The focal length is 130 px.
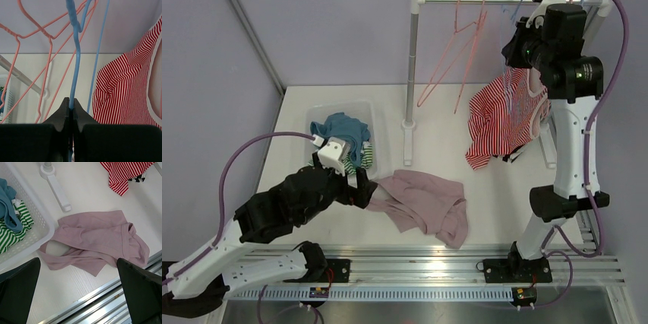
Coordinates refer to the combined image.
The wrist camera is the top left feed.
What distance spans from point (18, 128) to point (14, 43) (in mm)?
743

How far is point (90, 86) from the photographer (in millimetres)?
631

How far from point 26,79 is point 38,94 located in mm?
186

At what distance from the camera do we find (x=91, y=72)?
65.6 cm

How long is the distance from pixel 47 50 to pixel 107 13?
15.00 inches

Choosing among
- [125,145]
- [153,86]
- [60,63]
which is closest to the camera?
[125,145]

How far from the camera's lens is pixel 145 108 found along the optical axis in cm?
34.9

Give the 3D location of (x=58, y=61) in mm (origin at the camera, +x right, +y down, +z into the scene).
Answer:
(-121, -106, 705)

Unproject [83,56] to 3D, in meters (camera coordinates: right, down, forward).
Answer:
(0.012, -0.130, 0.696)

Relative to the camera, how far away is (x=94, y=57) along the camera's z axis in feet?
2.248

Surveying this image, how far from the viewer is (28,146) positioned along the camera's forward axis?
0.096ft

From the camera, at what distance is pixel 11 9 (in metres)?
0.461

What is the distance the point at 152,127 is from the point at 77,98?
1.928 feet

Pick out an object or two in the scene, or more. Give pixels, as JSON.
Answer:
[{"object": "blue hanger", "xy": [76, 67]}]

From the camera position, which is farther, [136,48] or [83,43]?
[83,43]

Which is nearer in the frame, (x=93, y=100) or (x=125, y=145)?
(x=125, y=145)

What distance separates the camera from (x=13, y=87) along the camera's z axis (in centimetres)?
65.7

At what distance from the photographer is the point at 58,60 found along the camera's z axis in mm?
706
